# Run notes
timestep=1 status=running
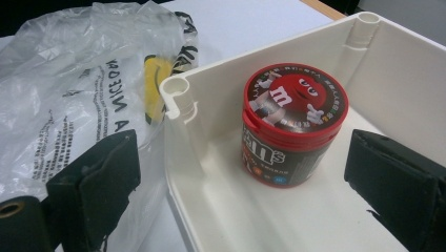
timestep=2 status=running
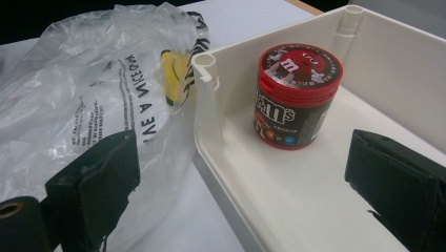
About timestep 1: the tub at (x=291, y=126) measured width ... 2 inches
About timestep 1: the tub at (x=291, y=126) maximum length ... 4 inches
